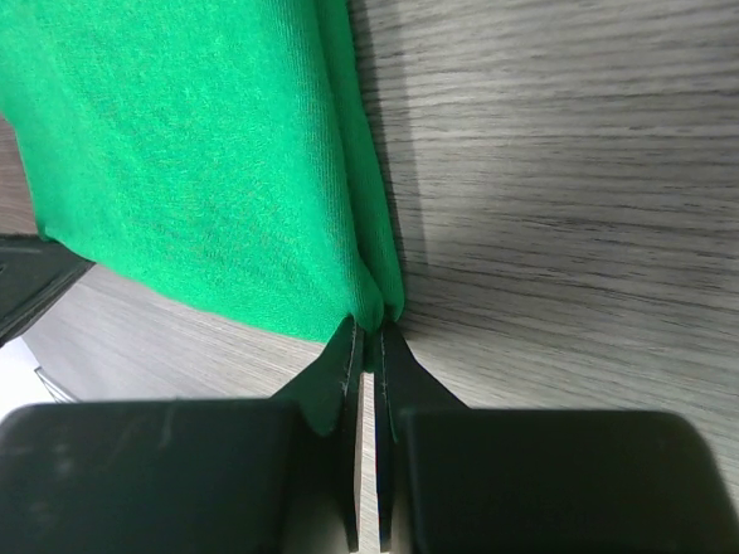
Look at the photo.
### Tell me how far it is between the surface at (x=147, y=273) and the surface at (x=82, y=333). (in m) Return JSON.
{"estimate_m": 0.271}

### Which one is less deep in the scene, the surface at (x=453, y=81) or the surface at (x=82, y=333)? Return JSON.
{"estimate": "surface at (x=453, y=81)"}

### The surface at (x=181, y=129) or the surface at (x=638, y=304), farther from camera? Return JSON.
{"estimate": "surface at (x=181, y=129)"}

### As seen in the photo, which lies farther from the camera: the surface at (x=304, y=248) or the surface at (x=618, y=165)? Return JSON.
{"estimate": "surface at (x=304, y=248)"}

